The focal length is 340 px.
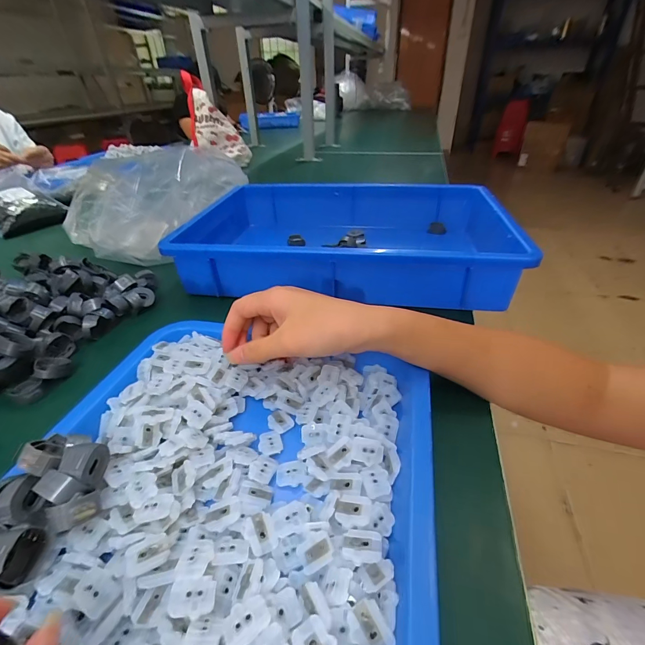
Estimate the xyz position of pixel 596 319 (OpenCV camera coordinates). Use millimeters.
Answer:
(1189, -11, 1476)

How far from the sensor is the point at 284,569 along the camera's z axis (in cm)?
18.8

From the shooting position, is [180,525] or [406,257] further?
[406,257]

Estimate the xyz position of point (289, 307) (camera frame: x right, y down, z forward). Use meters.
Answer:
(-0.025, -0.011, 0.260)

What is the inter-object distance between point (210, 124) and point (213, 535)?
1212mm

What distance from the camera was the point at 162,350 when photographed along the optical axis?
309mm

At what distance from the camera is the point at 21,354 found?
1.027ft

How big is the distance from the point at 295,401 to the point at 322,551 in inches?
4.57

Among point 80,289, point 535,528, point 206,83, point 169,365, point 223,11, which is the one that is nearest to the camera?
point 169,365

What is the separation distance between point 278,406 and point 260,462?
0.164ft

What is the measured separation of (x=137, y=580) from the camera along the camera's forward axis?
0.177 metres

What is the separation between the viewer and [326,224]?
0.612 metres

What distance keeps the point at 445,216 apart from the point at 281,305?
1.394 feet

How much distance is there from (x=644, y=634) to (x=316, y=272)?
38.3 cm

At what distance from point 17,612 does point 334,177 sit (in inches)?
51.72

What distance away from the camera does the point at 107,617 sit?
168 millimetres

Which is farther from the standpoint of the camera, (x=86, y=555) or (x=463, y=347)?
(x=463, y=347)

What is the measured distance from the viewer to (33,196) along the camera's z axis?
0.688 m

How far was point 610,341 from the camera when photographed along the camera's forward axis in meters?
1.414

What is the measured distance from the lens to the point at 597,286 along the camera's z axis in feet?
5.386

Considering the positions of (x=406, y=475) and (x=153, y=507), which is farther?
(x=406, y=475)

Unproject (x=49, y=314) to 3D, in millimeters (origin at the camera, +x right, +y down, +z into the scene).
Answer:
(-290, -8, 361)

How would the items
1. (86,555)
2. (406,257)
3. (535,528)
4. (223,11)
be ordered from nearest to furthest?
(86,555)
(406,257)
(535,528)
(223,11)
